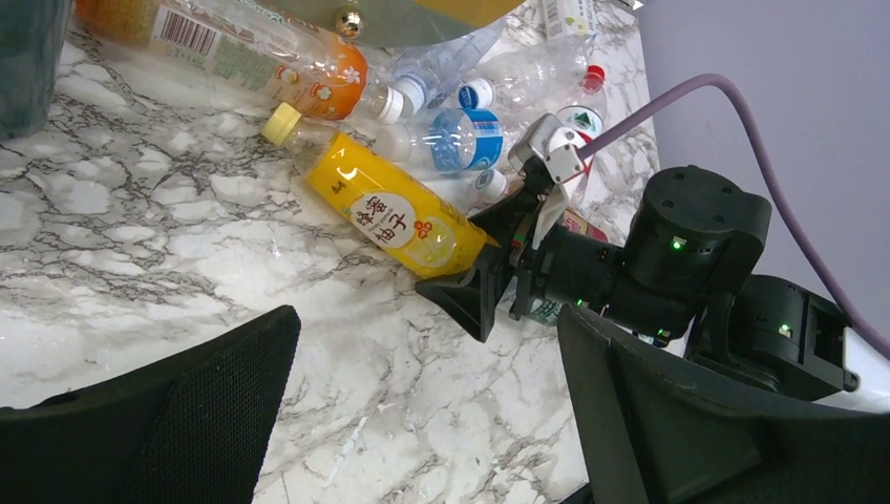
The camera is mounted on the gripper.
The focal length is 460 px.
To be level with the yellow bottle located at (x=418, y=228), the gripper must still advance 171 millimeters.
Along where the gripper points, the separation between its tips and the marble located at (x=168, y=236) is 127 millimeters.
Measured left/right from the fingertips, the yellow bottle located at (x=418, y=228) sits 16 millimeters to the left.
